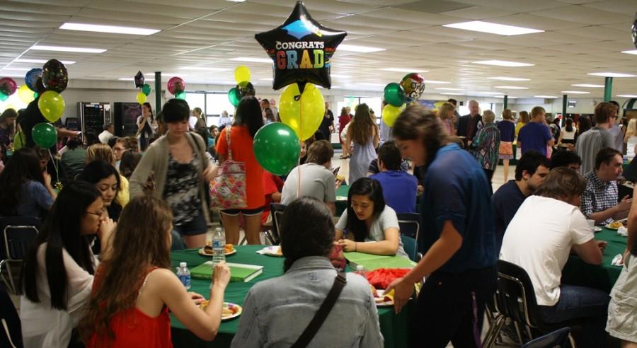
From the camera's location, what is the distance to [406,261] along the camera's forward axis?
3039mm

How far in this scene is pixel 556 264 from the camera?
2.98 metres

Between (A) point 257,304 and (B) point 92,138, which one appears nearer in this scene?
(A) point 257,304

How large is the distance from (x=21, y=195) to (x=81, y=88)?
1669 cm

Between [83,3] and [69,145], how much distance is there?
82.2 inches

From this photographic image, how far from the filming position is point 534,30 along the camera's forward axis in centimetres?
696

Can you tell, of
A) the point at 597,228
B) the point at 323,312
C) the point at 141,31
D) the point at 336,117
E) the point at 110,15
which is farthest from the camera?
the point at 336,117

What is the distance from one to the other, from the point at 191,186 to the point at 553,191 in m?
2.21

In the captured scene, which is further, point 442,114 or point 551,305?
point 442,114

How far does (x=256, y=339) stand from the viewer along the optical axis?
1.65 metres

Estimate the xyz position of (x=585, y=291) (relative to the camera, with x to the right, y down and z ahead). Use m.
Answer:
(1.51, 0.66, 3.10)

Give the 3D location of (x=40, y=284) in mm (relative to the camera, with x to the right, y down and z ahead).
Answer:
(-1123, 448, 2221)

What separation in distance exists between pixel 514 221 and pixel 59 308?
7.83 feet

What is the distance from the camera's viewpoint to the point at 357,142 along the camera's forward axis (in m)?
6.45

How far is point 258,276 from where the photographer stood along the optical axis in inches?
108

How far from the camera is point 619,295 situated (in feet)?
9.20

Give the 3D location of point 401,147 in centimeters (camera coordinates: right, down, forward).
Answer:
(35, -11, 232)

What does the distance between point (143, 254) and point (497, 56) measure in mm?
9333

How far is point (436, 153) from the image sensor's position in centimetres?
226

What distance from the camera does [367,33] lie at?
737 centimetres

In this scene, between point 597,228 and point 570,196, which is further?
point 597,228

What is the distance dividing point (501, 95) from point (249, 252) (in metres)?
28.2

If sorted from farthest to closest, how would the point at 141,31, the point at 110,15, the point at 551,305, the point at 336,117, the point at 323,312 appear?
the point at 336,117, the point at 141,31, the point at 110,15, the point at 551,305, the point at 323,312
